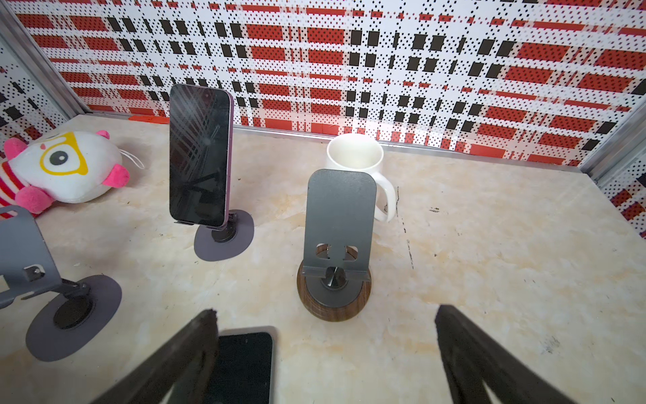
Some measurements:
In the photo, the mug located at <352, 154> is found to the right of the gripper.
For the fingertips to be even with the standing phone located at <197, 154>, the arm must advance 19.0 cm.
The TCP must translate sideways to align with the standing phone located at <197, 154>, by 14.4 cm left.
In the pointing direction, the distance still to close between the jaws and the mug located at <352, 154> is 28.7 cm.
Seen from the wrist camera, the standing phone located at <197, 154> sits off the gripper axis vertically, at 1.3 cm up.
